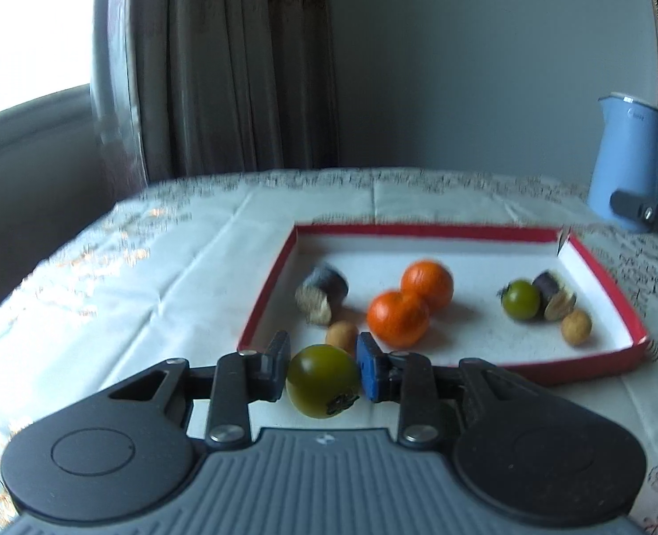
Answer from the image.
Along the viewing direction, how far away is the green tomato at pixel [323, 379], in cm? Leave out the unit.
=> 12.1
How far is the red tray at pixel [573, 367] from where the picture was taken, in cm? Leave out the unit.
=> 16.9
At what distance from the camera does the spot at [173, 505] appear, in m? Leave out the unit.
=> 0.039
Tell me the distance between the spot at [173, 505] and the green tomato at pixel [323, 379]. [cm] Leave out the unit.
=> 8.5
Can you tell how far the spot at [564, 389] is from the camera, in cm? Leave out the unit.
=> 18.1
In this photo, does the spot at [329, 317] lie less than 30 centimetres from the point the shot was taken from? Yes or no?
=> Yes
